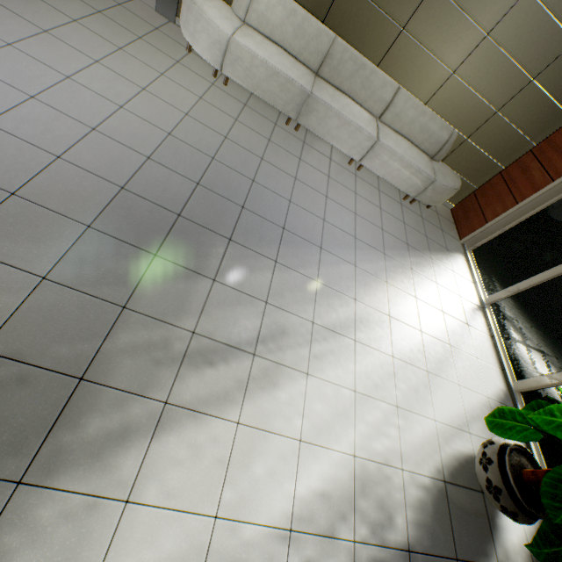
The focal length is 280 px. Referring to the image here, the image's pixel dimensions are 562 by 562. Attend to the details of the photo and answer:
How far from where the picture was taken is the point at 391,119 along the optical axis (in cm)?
457

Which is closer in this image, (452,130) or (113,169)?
(113,169)

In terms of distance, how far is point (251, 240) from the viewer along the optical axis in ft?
9.26

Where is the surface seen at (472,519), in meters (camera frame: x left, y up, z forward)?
(-1.66, -2.07, 2.44)

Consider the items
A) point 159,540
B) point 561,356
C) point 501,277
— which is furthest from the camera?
point 501,277

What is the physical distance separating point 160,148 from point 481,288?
519 centimetres

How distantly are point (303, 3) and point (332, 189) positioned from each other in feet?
8.34

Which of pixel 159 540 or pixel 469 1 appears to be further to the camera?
pixel 469 1

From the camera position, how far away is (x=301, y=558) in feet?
5.65

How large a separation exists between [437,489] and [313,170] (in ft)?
12.7

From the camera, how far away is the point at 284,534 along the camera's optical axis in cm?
174

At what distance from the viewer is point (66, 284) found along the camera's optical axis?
1.85 metres

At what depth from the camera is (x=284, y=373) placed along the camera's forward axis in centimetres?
227

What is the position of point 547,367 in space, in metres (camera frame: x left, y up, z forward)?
(-3.35, -1.09, 3.54)

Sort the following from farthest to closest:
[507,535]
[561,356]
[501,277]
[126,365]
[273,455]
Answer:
[501,277] → [561,356] → [507,535] → [273,455] → [126,365]

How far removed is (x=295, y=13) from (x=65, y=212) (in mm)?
4036

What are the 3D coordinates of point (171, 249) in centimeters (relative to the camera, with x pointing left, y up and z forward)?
(91, 26, 234)

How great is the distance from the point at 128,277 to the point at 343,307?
2.02m

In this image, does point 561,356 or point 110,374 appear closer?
point 110,374

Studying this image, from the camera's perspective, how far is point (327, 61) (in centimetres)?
413

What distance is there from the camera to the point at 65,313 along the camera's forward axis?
1.77 m

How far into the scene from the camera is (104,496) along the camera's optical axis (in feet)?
4.77

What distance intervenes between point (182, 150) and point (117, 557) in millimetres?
3183
